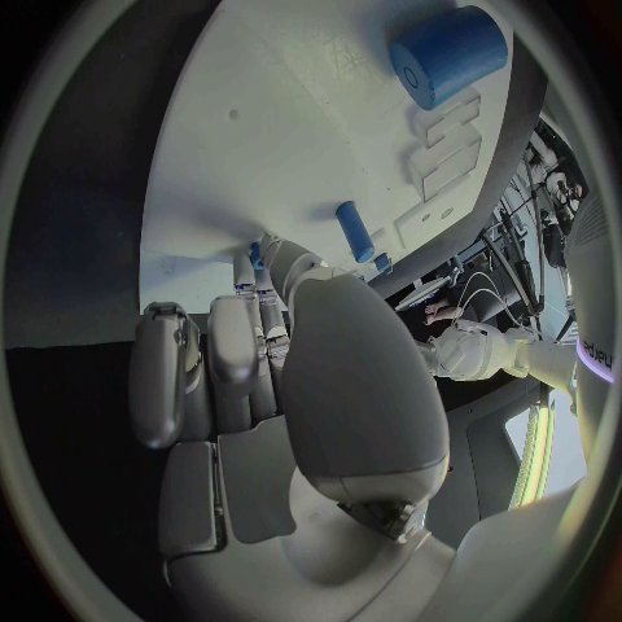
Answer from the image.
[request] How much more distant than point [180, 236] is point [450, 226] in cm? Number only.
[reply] 16.1
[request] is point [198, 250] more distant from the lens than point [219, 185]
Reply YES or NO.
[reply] YES
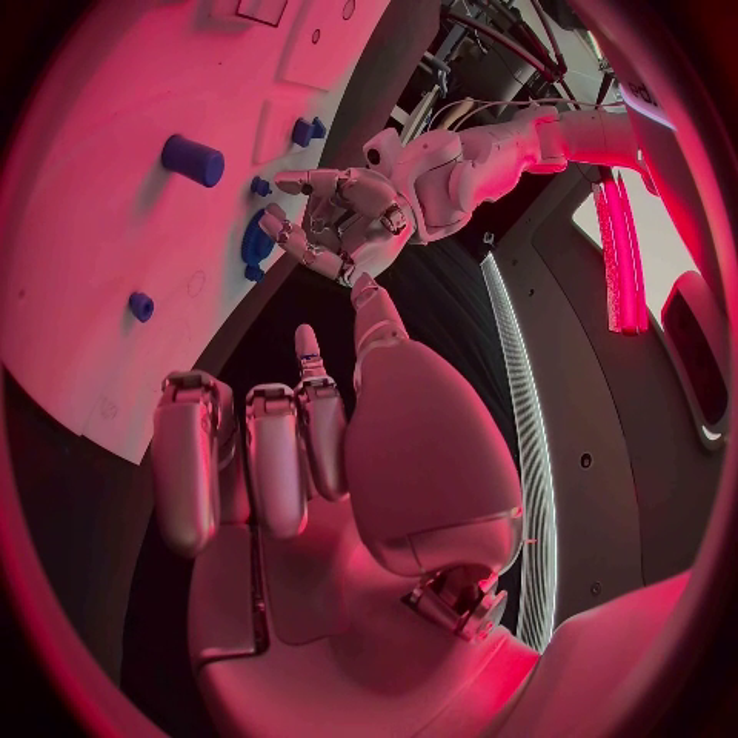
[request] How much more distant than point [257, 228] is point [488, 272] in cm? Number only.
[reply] 242.5
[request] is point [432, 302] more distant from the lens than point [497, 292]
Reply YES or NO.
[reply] NO
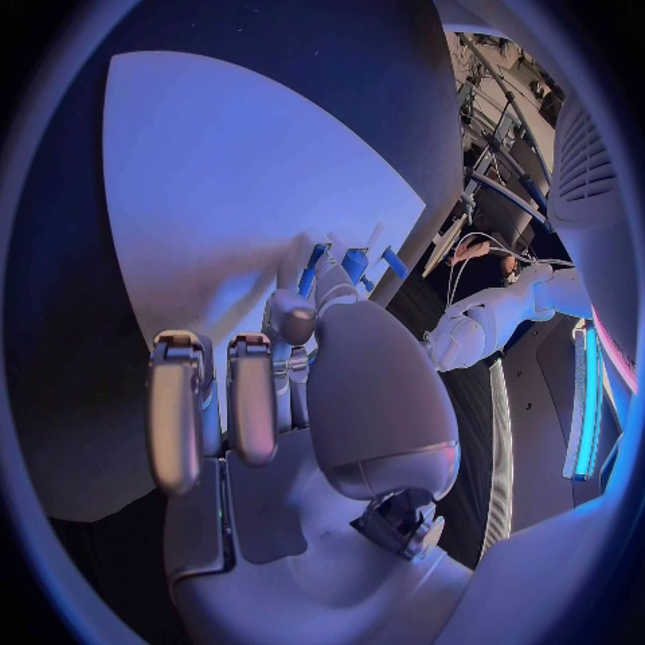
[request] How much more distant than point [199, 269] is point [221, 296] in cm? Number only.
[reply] 2.3
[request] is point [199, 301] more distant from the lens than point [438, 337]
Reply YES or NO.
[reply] NO
